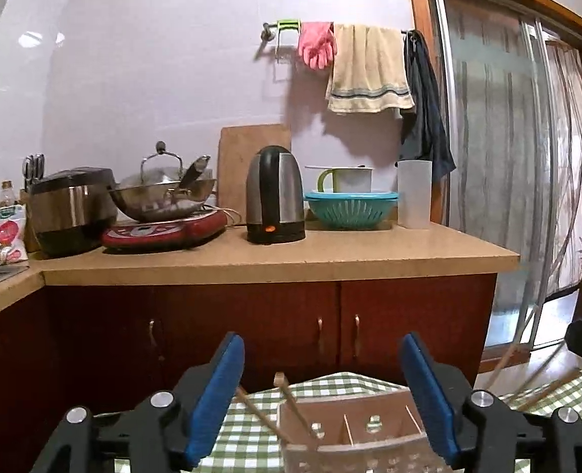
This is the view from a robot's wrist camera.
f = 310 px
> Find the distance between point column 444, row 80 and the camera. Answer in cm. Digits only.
110.1
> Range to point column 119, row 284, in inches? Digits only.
22.7
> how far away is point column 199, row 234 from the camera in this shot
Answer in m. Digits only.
0.735
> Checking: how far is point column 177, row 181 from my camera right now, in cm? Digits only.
71.0
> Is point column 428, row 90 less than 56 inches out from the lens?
yep
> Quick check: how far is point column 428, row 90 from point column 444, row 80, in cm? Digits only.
28.7
